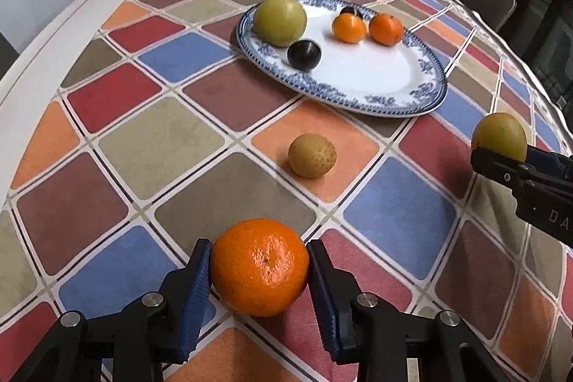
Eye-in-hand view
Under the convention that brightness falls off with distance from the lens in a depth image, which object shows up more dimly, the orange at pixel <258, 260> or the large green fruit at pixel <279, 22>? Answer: the large green fruit
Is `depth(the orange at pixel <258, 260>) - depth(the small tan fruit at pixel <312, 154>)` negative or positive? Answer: negative
